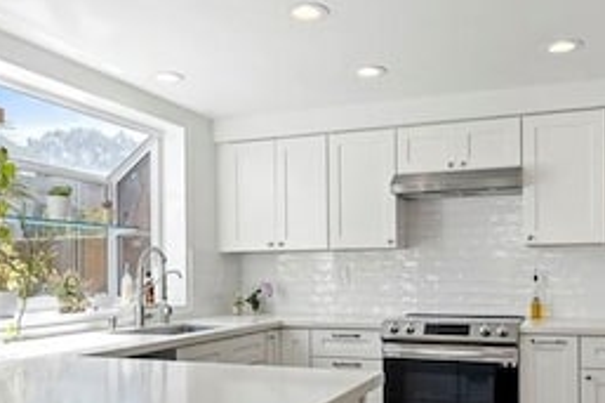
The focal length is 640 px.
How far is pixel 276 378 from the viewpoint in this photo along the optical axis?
1.71 meters

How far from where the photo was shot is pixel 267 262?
4.80 meters

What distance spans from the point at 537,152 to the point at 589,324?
105 centimetres

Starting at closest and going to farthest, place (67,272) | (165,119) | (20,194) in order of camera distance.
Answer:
1. (20,194)
2. (67,272)
3. (165,119)

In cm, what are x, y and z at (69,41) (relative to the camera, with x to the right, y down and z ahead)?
(-108, -73, 315)

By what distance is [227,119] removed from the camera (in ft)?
15.3

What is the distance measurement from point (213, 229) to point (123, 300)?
96 cm

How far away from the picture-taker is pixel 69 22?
292 cm

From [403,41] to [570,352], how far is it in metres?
1.86

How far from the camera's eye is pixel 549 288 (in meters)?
3.96

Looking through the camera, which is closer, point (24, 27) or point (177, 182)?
point (24, 27)

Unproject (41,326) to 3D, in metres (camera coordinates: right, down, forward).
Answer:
(-1.28, 0.63, 3.16)

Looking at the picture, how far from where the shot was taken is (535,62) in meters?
3.42

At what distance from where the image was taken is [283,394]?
145cm

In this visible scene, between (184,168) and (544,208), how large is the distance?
229cm

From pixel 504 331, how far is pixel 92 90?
8.47 ft

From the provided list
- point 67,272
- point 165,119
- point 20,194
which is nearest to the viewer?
point 20,194

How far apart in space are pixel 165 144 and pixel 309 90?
108 centimetres

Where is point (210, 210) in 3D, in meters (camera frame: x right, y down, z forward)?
(-0.64, 0.09, 4.58)

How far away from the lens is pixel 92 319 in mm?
3514

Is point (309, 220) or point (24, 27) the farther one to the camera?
point (309, 220)

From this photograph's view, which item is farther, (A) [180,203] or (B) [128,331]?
(A) [180,203]

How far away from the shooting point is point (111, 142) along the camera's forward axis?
4021 millimetres
